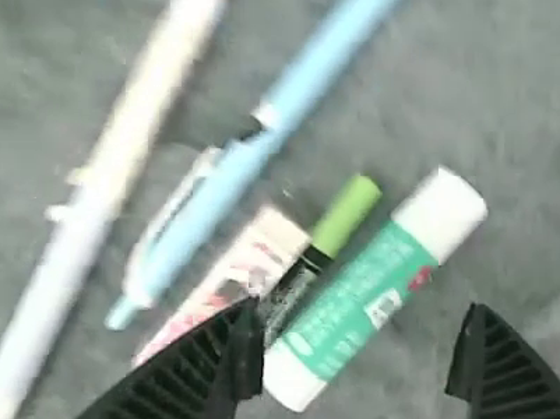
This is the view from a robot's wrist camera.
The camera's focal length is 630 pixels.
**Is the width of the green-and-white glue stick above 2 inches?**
nope

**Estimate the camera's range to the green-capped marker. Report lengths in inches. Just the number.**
7

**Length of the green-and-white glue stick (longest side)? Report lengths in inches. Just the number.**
3

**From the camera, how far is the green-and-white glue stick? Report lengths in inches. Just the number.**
7

